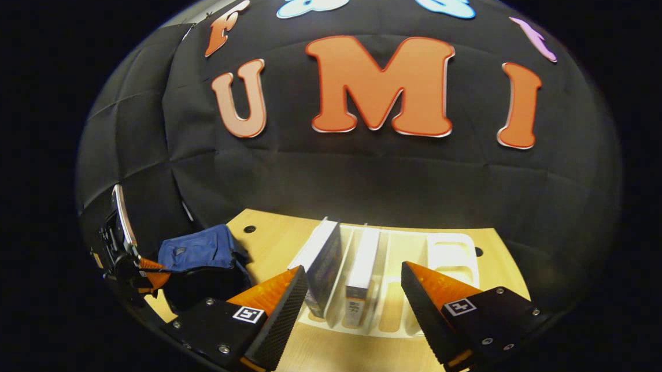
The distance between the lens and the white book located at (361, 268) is 225 mm.
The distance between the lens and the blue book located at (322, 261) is 277 mm.
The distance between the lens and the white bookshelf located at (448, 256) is 283 mm.
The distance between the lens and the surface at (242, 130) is 580 mm.
